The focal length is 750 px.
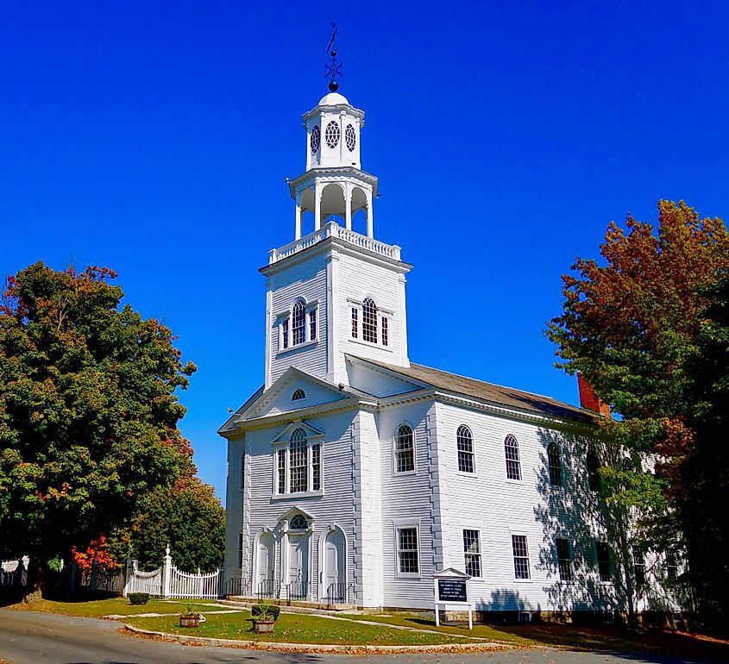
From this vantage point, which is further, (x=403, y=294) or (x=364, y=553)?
(x=403, y=294)

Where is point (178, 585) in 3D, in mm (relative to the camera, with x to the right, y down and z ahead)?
(-8390, 11401, 33750)

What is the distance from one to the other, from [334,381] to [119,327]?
8.83 metres

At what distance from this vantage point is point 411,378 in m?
28.5

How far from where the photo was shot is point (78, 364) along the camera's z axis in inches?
1099

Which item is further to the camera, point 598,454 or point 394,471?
point 598,454

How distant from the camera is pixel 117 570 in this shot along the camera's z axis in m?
34.5

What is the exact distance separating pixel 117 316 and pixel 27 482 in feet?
24.0

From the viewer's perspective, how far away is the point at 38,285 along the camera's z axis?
2897cm

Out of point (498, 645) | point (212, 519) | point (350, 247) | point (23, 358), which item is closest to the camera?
point (498, 645)

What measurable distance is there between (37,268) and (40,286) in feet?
2.55

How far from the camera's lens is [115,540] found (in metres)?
32.0

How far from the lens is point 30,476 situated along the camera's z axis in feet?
84.7

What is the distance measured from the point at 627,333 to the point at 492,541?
10.6 meters

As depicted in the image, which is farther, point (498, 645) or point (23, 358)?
point (23, 358)

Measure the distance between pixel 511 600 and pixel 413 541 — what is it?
172 inches

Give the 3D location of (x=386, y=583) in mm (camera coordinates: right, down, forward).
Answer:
(795, 9268, 27625)

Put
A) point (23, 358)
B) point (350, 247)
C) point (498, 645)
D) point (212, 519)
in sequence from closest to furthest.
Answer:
point (498, 645) < point (23, 358) < point (350, 247) < point (212, 519)

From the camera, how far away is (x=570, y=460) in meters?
32.8

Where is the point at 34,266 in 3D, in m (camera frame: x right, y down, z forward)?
(-12.88, -2.54, 29.22)

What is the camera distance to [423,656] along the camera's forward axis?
17.7m

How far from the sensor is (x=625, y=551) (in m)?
33.5

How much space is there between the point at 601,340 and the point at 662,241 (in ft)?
15.9
